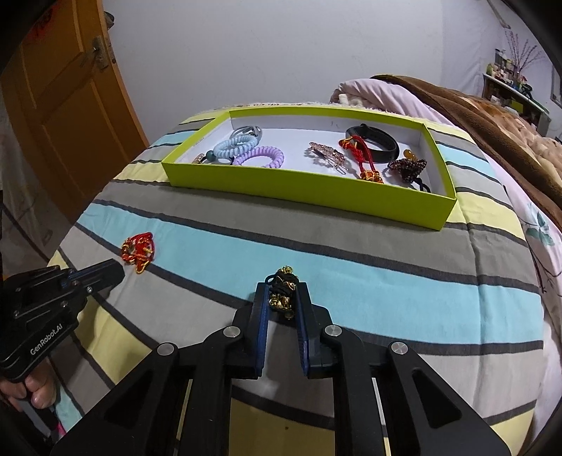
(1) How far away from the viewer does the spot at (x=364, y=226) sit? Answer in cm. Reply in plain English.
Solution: Seen from the camera, the spot at (x=364, y=226) lies at a depth of 15.3 cm.
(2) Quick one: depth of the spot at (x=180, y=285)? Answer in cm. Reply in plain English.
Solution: Seen from the camera, the spot at (x=180, y=285) lies at a depth of 14.4 cm.
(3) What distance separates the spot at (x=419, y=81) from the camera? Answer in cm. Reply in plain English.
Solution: From where the picture was taken, the spot at (x=419, y=81) is about 41.9 cm away.
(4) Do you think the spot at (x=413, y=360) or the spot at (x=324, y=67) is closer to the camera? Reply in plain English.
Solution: When the spot at (x=413, y=360) and the spot at (x=324, y=67) are compared by distance to the camera, the closer is the spot at (x=413, y=360).
